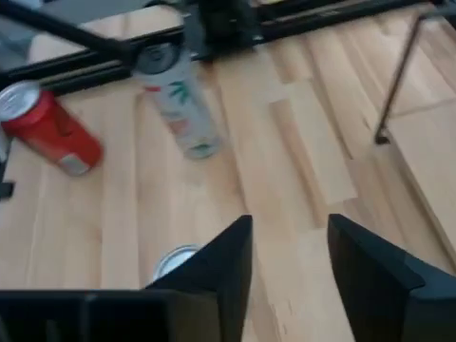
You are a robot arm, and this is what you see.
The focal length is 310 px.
Would a 10cm slot accommodate the red can at <35, 120> widthwise? (yes/no)
Yes.
If I drew a straight line from the red can at <35, 120> to the white can at <164, 72>, how long would it be?
17.5cm.
